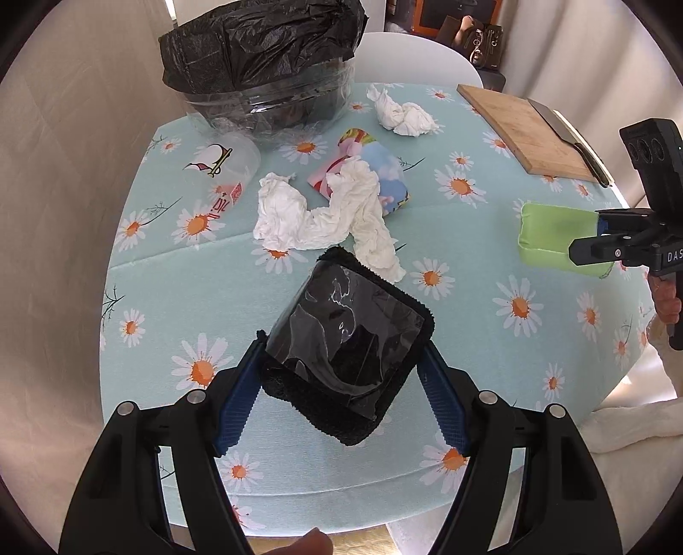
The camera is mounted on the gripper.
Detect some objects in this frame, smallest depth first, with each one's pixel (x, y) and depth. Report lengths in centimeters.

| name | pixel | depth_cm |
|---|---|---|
| clear plastic cup | [232, 160] | 21.8 |
| colorful plastic wrapper | [394, 193] | 23.4 |
| crumpled white tissue | [284, 223] | 23.5 |
| crumpled white tissue | [407, 119] | 27.8 |
| wooden cutting board | [533, 142] | 31.6 |

